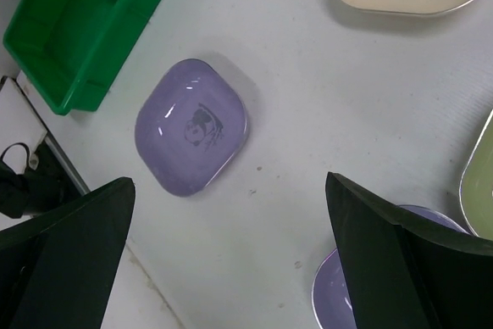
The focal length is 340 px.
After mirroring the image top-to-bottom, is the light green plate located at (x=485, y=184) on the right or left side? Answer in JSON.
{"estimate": "right"}
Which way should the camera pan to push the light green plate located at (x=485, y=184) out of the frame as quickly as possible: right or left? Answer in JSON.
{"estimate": "left"}
